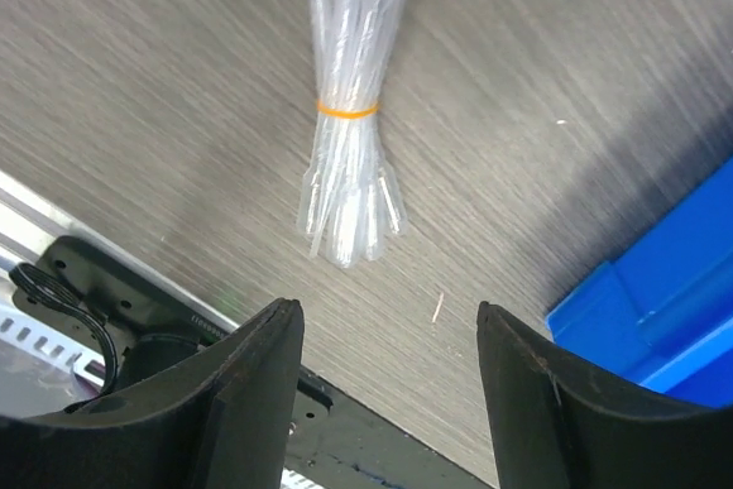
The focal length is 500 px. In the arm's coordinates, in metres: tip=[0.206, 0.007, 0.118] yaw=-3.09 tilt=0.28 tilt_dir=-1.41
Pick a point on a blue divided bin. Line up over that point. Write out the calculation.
Blue divided bin: at (694, 316)
Going straight down, the gripper lands at: (397, 169)
Gap right in the image ≈ 0.118 m
Gap up in the image ≈ -0.029 m
Image right, in the arm's axes = (cos(yaw), sin(yaw)) = (cos(-3.09), sin(-3.09)) = (-0.999, -0.052)
Image up, in the arm's axes = (-sin(yaw), cos(yaw)) = (0.052, -0.999)
Move = gap right × image right + gap up × image up = 0.118 × (-0.999, -0.052) + (-0.029) × (0.052, -0.999) = (-0.119, 0.023) m
New position = tip + move = (0.206, 0.007) + (-0.119, 0.023) = (0.087, 0.030) m
Length of the move = √((-0.119)² + 0.023²) = 0.121 m
Lined up before the move (within 0.02 m)? 0.121 ≥ 0.02, so no
